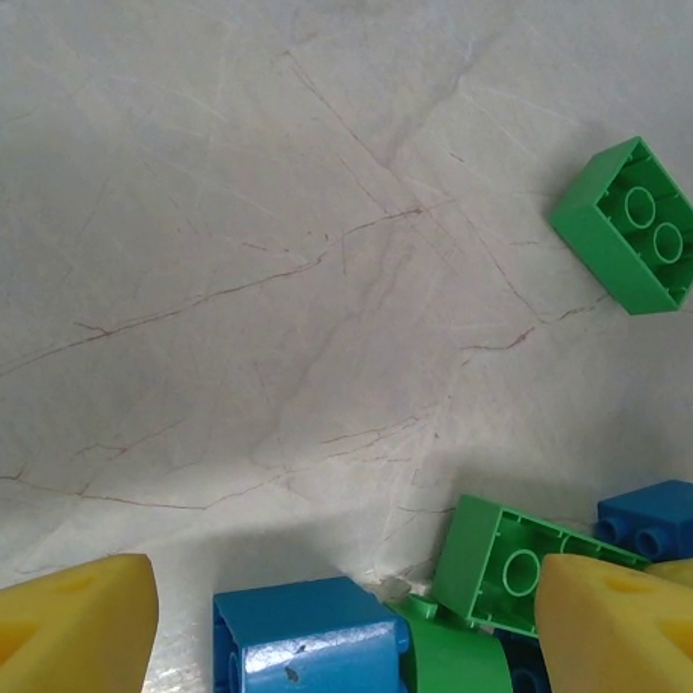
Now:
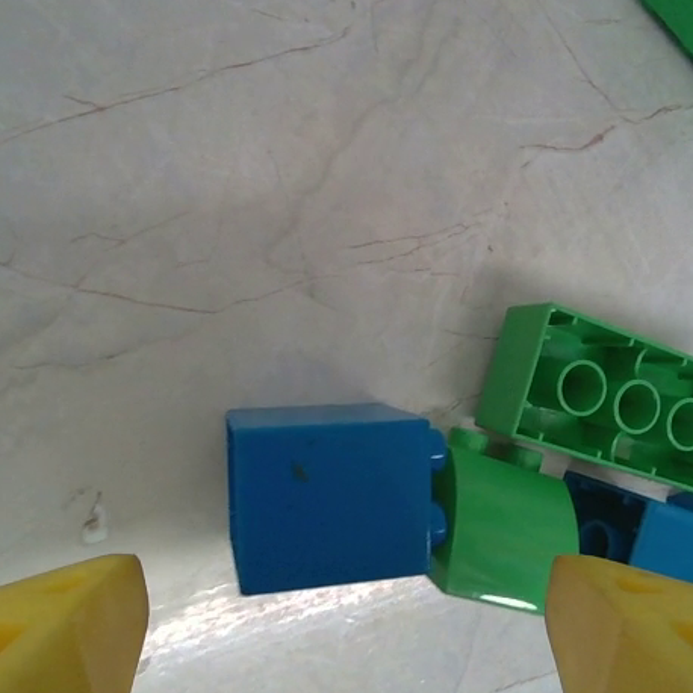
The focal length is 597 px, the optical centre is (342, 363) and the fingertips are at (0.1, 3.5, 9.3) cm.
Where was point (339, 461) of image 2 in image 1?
[325, 660]
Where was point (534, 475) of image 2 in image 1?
[474, 638]
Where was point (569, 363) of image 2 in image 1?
[512, 553]
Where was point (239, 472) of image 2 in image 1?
[242, 678]
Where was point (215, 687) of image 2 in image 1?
out of view
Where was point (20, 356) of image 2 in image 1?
[25, 561]
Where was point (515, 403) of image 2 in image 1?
[469, 590]
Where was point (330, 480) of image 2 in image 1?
[318, 677]
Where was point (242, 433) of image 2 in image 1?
[245, 642]
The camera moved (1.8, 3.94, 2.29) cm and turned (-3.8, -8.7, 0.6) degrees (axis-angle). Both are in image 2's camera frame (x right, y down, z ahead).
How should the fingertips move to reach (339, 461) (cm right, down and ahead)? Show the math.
Same point in image 1: (325, 660)
Lens distortion: small
With the camera's turn undone = (325, 660) rotated by (3.8, 8.7, -0.6) degrees = (418, 614)
Parallax in y = 614 - 461 = 153 px
Pixels from centre = 614 - 363 = 251 px
Depth = (focal length × move down - pixels from centre × move ahead) / parallax = (597 × 3.94 - 251 × 2.29) / 153 = (2352.18 - 574.79) / 153 = 1777.39 / 153 = 11.6 cm
Right of the camera = (x - centre x) × depth / focal length = (339 - 342) × 11.6 / 597 = -0.1 cm
Down from the camera = (y - centre y) × depth / focal length = (461 - 363) × 11.6 / 597 = 1.9 cm
Offset = (right, down, depth) - fingertips = (-0.1, 1.9, 11.6) - (0.1, 3.5, 9.3) = (-0.2, -1.6, 2.3) cm
Between the fingers? no
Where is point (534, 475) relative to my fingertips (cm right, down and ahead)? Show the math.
Same point in image 1: (474, 638)
Lens distortion: small
With the camera's turn undone = (474, 638) rotated by (3.8, 8.7, -0.6) degrees = (571, 601)
Parallax in y = 601 - 475 = 126 px
Pixels from centre = 601 - 363 = 238 px
Depth = (focal length × move down - pixels from centre × move ahead) / parallax = (597 × 3.94 - 238 × 2.29) / 126 = (2352.18 - 545.02) / 126 = 1807.16 / 126 = 14.3 cm
Right of the camera = (x - centre x) × depth / focal length = (534 - 342) × 14.3 / 597 = 4.6 cm
Down from the camera = (y - centre y) × depth / focal length = (475 - 363) × 14.3 / 597 = 2.7 cm
Offset = (right, down, depth) - fingertips = (4.6, 2.7, 14.3) - (0.1, 3.5, 9.3) = (4.5, -0.8, 5.0) cm
Between the fingers? no
